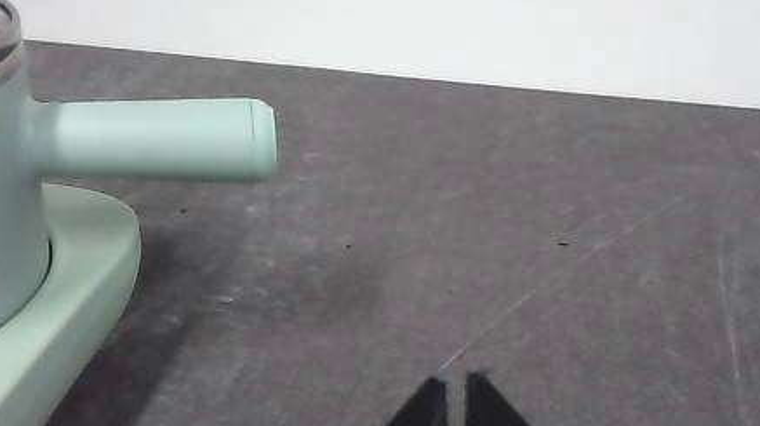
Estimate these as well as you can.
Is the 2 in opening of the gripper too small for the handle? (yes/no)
No
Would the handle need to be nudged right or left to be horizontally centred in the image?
Right
